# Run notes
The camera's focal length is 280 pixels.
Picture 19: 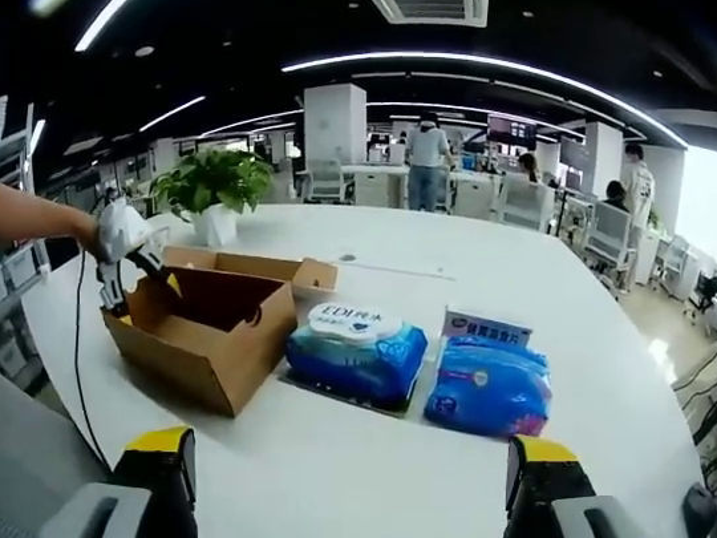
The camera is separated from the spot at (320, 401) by 27.6 centimeters.
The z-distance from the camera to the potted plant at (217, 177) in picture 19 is 69.6 centimeters.
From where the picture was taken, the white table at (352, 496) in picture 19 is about 17.7 centimeters away.
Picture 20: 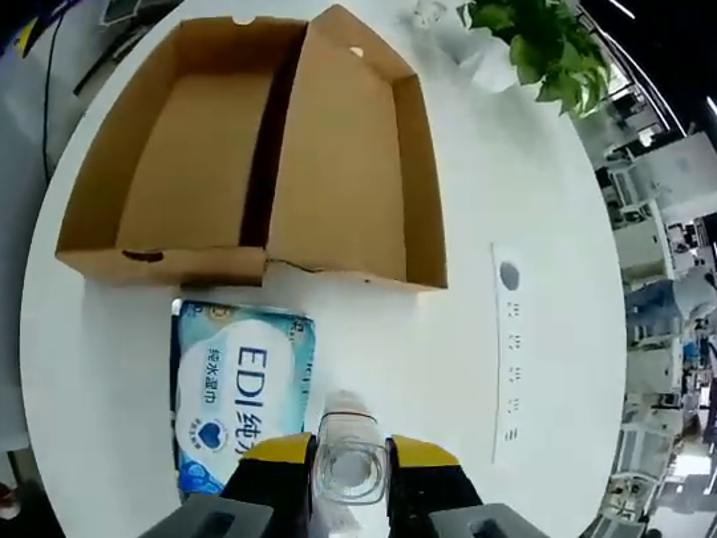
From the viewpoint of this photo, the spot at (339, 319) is 24.4 centimeters away.
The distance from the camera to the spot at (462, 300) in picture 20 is 29.7 centimeters.
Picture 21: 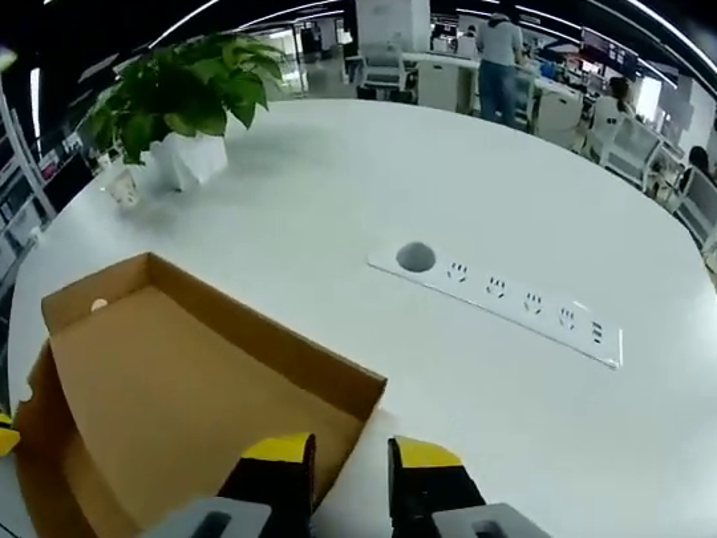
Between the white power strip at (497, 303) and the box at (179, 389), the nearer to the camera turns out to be the box.
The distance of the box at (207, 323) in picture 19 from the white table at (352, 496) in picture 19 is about 35.1 centimeters.
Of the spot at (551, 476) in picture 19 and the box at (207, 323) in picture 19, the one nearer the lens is the spot at (551, 476) in picture 19.
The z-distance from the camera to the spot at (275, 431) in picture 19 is 23.9 centimeters.
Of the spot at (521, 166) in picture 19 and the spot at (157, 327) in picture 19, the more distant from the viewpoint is the spot at (521, 166) in picture 19.
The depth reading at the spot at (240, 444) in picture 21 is 14.1 centimeters.
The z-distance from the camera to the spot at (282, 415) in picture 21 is 17.2 centimeters.
